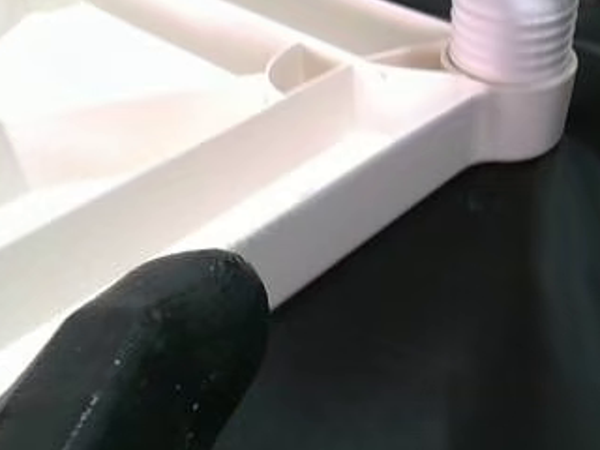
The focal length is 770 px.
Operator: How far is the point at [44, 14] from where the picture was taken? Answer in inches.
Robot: 16.2
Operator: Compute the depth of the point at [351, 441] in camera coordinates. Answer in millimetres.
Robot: 191
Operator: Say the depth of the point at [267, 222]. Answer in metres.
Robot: 0.210
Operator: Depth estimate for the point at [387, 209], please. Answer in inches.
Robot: 9.8
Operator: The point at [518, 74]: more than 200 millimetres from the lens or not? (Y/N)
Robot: Y.
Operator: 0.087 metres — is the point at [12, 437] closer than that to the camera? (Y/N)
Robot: Y.
